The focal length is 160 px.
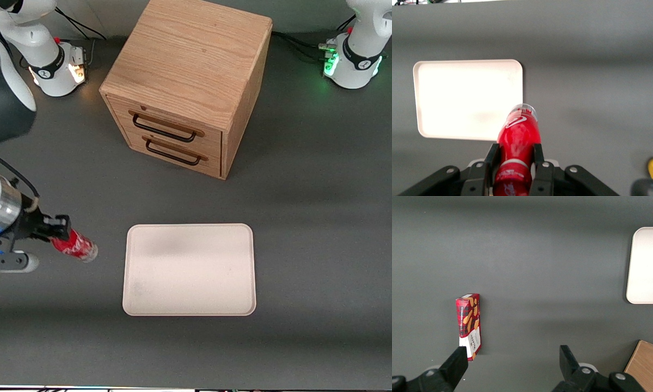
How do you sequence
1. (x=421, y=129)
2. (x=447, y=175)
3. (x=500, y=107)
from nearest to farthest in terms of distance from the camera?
(x=447, y=175), (x=500, y=107), (x=421, y=129)

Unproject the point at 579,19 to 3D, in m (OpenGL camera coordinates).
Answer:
(0.167, 0.238, -0.471)

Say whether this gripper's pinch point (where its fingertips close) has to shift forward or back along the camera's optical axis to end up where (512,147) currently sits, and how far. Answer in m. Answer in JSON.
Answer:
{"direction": "back", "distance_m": 0.019}

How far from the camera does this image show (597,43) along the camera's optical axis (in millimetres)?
475

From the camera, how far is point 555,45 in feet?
1.597

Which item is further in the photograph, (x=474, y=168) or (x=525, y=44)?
(x=525, y=44)

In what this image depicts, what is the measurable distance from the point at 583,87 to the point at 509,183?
44.4 centimetres

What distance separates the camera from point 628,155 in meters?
0.508

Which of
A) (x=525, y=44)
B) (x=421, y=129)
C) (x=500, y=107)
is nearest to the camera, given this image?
(x=525, y=44)

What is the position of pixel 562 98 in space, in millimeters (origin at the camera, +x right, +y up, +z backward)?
(123, 1, -505)

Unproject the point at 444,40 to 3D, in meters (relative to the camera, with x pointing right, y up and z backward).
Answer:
(-0.266, 0.192, -0.518)

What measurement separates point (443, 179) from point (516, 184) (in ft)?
0.154

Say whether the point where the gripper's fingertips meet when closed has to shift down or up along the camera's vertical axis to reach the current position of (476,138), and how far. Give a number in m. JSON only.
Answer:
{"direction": "down", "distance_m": 0.087}

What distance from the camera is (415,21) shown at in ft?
1.704

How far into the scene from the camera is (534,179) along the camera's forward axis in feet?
0.280

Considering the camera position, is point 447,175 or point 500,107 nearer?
point 447,175

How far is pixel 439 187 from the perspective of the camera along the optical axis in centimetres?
9.1

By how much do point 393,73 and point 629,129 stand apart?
2.690 ft

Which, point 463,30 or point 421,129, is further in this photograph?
point 421,129

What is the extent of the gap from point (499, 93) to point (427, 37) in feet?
1.001

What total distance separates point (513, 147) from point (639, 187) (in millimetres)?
602

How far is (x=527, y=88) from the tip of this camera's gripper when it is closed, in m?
0.368

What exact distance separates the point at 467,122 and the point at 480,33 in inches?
11.89

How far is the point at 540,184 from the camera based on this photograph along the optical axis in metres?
0.080

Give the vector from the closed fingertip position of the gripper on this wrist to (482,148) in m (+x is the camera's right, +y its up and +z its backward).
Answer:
(-0.138, -0.124, -0.400)

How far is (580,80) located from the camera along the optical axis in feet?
1.618

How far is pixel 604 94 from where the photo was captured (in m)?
0.491
